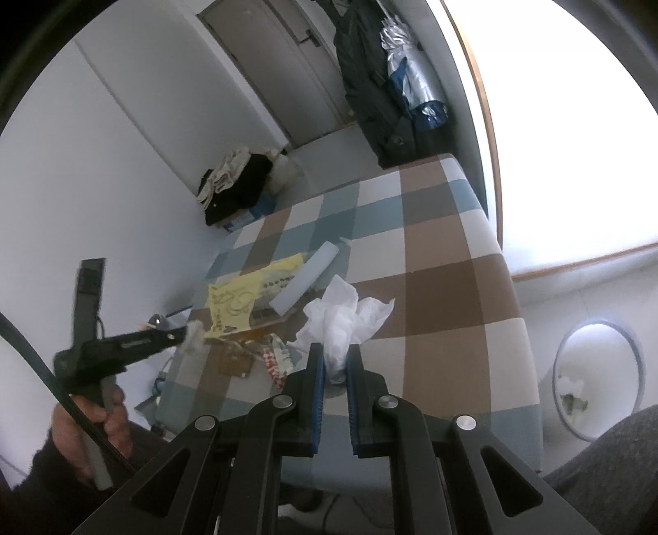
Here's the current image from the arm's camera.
The point at (208, 103) or the yellow wrapper at (243, 296), farther from camera? Answer: The point at (208, 103)
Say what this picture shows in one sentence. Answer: A black gripper points at a checked tablecloth with a crumpled tissue, a yellow wrapper and a pale tube-like object on it, while a hand holds another black device at the left.
Is the checked table at (436, 288) further back in the scene than the pale tube at (304, 280)? Answer: No
What is the distance between the camera and the bigger crumpled tissue at (341, 313)? Answer: 138 millimeters
Need depth of the point at (318, 95) from the camera. Answer: 1901 millimeters
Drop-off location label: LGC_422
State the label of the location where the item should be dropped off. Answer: LGC_422
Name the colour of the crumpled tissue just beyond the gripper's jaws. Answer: White
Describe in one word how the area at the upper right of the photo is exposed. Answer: Overexposed
